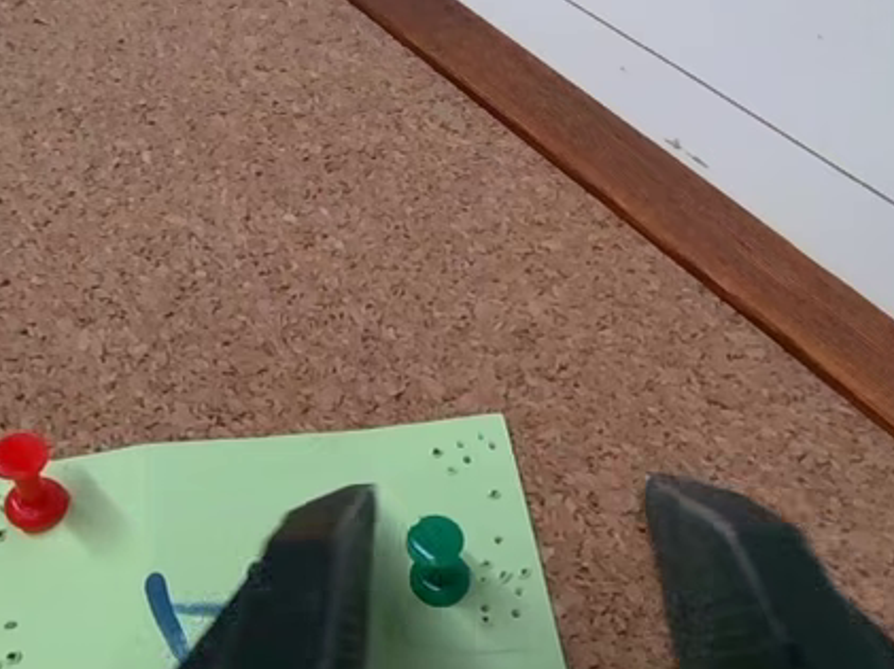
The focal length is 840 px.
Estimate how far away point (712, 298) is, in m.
0.141
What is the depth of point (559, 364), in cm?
13.0
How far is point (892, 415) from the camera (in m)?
0.128
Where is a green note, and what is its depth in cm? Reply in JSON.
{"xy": [47, 655], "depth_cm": 10.0}
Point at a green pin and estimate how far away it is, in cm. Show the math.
Location: (438, 578)
Edges: (433, 516), (443, 607)
Span in the image = sqrt((443 - 433)**2 + (607 - 516)**2) = 92 px
True span ~ 1.2 cm
Distance = focal length * true span / span in the image = 840 * 1.2 / 92 = 11.0 cm
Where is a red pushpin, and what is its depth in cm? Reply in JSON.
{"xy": [39, 500], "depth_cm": 10.7}
